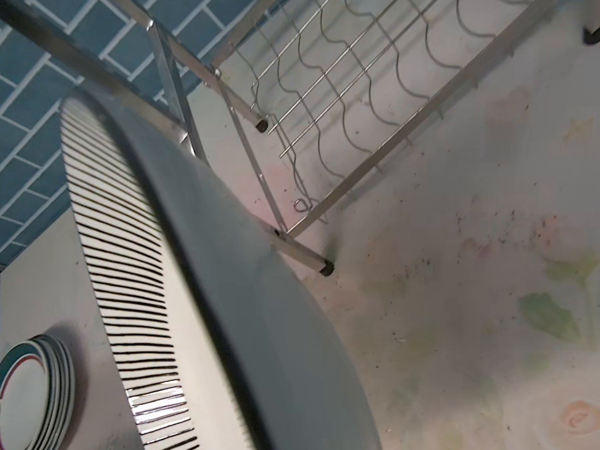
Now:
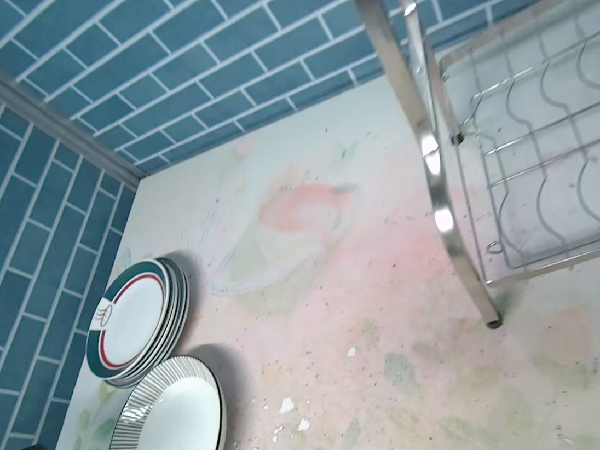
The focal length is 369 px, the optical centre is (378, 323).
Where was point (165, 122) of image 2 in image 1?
[1, 207]
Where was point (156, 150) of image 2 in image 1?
[6, 238]
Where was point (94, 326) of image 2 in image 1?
out of view
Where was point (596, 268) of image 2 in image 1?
[390, 192]
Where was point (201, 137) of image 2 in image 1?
[47, 208]
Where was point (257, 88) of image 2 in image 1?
hidden
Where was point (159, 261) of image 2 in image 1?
[31, 340]
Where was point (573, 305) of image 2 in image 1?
[380, 229]
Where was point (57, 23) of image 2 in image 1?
out of view
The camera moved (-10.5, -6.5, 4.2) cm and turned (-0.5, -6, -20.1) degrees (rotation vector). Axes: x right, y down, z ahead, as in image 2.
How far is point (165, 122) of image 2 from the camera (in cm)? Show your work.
In image 1: (1, 207)
Lens distortion: small, but non-square pixels can throw off triangulation
Depth ≈ 69.1 cm
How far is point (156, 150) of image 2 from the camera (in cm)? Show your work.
In image 1: (6, 238)
Lens distortion: small, but non-square pixels can throw off triangulation
Depth ≈ 75.2 cm
